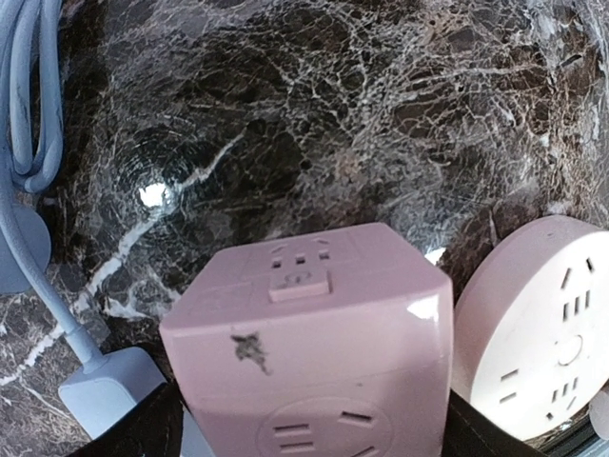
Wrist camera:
Find the depth of pixel [221, 170].
108 mm
How far from the camera would you say pixel [286, 185] is?
109 mm
Tell me the distance from the viewpoint to pixel [20, 255].
92 mm
Compute the depth of pixel [185, 118] in camera coordinates.
104 mm
depth of pixel [152, 40]
98 mm
